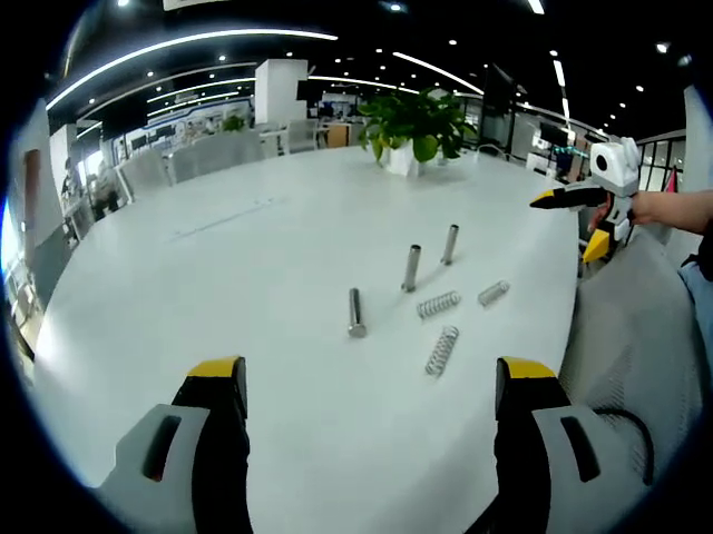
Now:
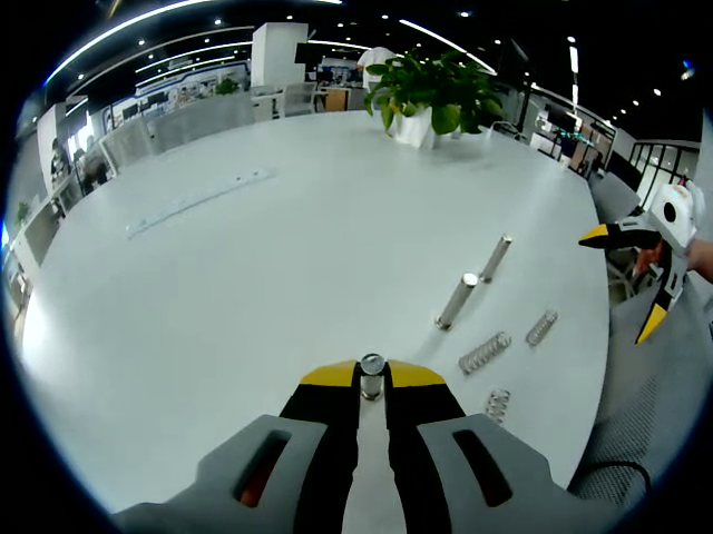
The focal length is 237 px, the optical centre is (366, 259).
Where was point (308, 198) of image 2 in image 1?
[312, 215]
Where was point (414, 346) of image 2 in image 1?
[384, 300]
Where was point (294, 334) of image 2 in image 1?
[300, 293]
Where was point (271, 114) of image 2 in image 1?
[276, 150]
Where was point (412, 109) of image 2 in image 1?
[398, 142]
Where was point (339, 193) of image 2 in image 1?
[336, 211]
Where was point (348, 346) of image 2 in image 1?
[337, 299]
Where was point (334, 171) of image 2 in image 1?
[333, 197]
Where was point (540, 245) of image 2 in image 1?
[504, 240]
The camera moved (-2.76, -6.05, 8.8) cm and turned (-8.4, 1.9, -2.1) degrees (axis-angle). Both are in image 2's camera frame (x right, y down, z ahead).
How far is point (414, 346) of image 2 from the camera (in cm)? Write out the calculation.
Same point in image 1: (384, 300)
Lens distortion: small
Without the rotation = (384, 300) rotated by (8.4, -1.9, 2.1) degrees = (375, 265)
Shift in y = 265 - 346 = -81 px
Pixels from centre = 265 - 259 = 6 px
Depth = (focal length × move down - pixels from centre × move ahead) / shift = (237 × (-6.05) - 6 × 8.8) / (-81) = (-1433.85 - 52.8) / (-81) = -1486.65 / (-81) = 18.4 cm
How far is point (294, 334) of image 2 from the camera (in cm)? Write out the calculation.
Same point in image 1: (300, 293)
Lens distortion: small
Without the rotation = (300, 293) rotated by (8.4, -1.9, 2.1) degrees = (292, 256)
Shift in y = 256 - 334 = -78 px
Pixels from centre = 256 - 259 = -3 px
Depth = (focal length × move down - pixels from centre × move ahead) / shift = (237 × (-6.05) - (-3) × 8.8) / (-78) = (-1433.85 - (-26.4)) / (-78) = -1407.45 / (-78) = 18.0 cm
